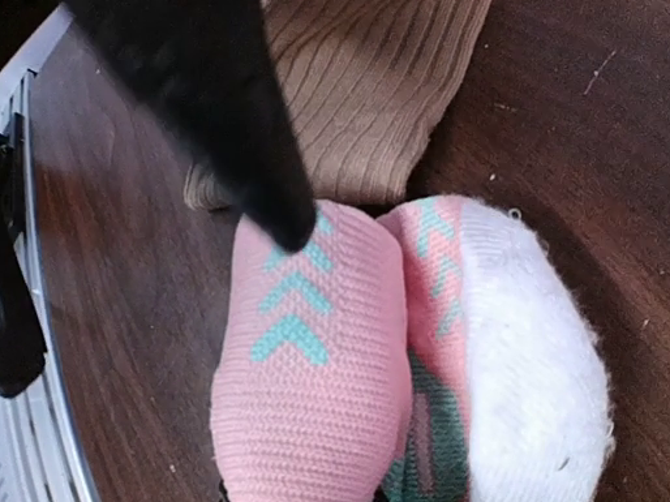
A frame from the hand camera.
**Question:** Cutting a taut straight cable from the camera to each object, which object, the pink sock seen at [312, 398] or the tan-beige sock seen at [377, 72], gets the shorter cable?
**Answer:** the pink sock

**Question:** With y measured downward from the top of the image, whose center has the lower y number, the tan-beige sock seen at [377, 72] or the pink sock seen at [312, 398]?
**Answer:** the tan-beige sock

**Question:** Picture a shutter sliding up over the image from the bottom. Which gets covered first: the pink sock seen at [312, 398] or the tan-beige sock seen at [377, 72]?
**Answer:** the pink sock

**Question:** Would the tan-beige sock seen at [377, 72] lead if the tan-beige sock seen at [377, 72] and the pink sock seen at [312, 398] got reeled in toward the camera together?
**Answer:** no

